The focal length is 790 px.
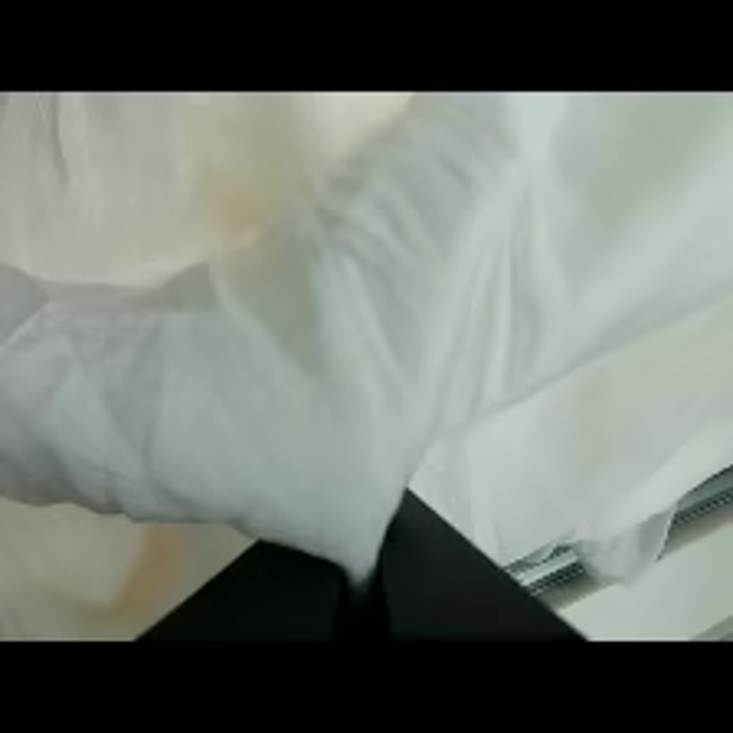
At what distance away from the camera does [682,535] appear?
36.5 centimetres

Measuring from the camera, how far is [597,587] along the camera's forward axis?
35.5 cm

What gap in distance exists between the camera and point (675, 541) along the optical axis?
36.5 cm

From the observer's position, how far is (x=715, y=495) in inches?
14.38

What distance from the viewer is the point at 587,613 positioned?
35.9 centimetres

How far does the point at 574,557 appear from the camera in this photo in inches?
13.50

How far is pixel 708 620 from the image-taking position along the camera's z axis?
0.394 m

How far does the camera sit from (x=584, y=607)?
35.6cm
